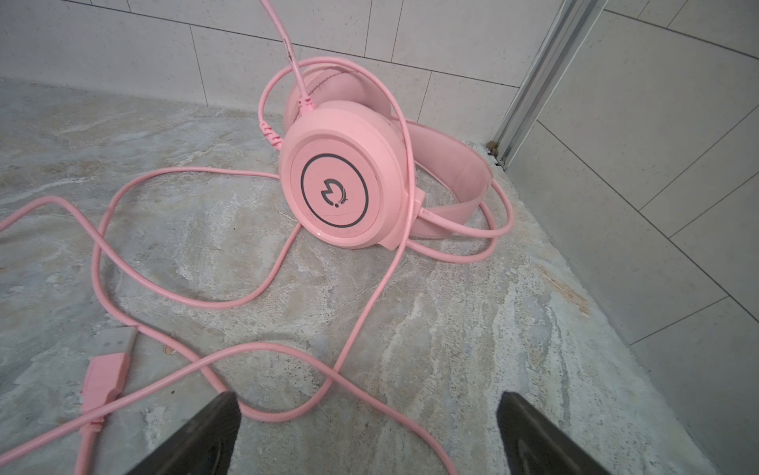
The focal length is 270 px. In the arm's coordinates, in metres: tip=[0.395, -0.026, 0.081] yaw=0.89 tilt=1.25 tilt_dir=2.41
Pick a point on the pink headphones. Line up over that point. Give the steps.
Pink headphones: pixel (340, 193)
Spot straight below the gripper: (342, 452)
Error right in the picture ~ -0.016 m
Error up in the picture ~ 0.131 m
Picture right, in the arm's axes = (cos(yaw), sin(yaw)) = (cos(0.89), sin(0.89)) = (0.629, 0.777)
Picture up, in the arm's axes = (-sin(yaw), cos(yaw)) = (-0.777, 0.629)
Move = error right * picture right + error up * picture up = -0.016 * (0.629, 0.777) + 0.131 * (-0.777, 0.629) = (-0.112, 0.070) m
New position = tip + move = (0.395, -0.026) + (-0.112, 0.070) = (0.283, 0.044) m
Length of the move = sqrt((-0.112)**2 + 0.070**2) = 0.132 m
Lined up to begin with (within 0.02 m)? 0.132 >= 0.02, so no
